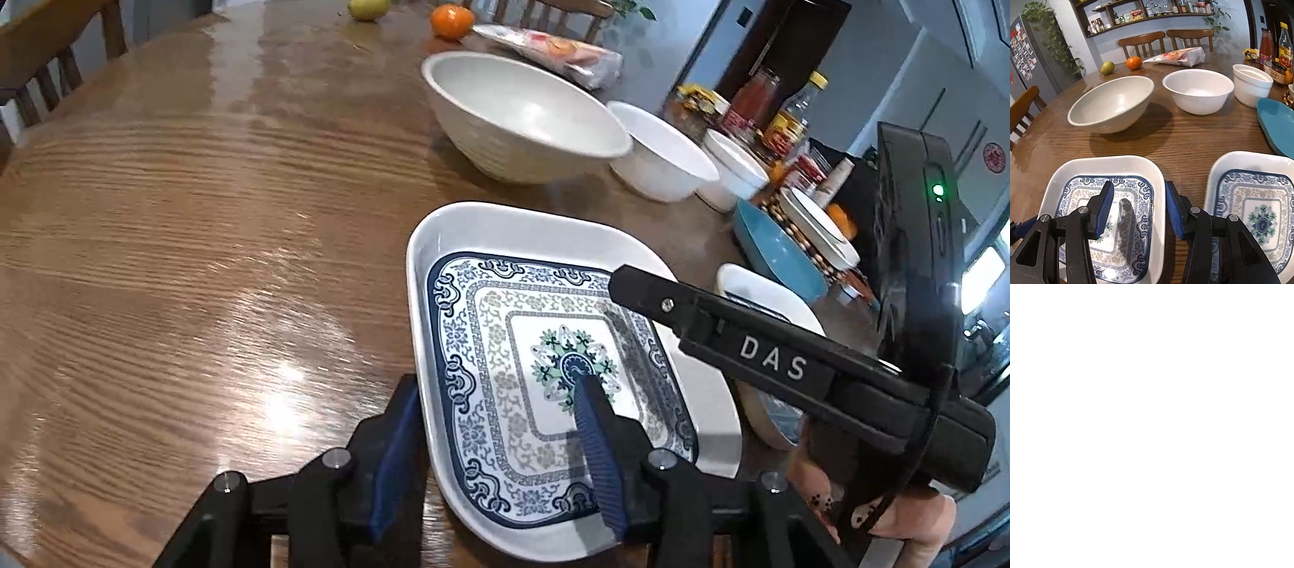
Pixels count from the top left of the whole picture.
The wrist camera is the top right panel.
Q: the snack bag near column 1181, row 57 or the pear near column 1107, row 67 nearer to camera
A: the snack bag
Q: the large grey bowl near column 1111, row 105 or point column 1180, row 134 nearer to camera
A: point column 1180, row 134
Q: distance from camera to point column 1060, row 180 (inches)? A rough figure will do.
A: 6 in
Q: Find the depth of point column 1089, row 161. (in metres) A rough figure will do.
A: 0.16 m
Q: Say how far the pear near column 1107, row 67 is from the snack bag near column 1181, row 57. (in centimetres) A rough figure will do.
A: 30 cm
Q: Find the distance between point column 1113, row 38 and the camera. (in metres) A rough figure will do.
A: 1.10 m
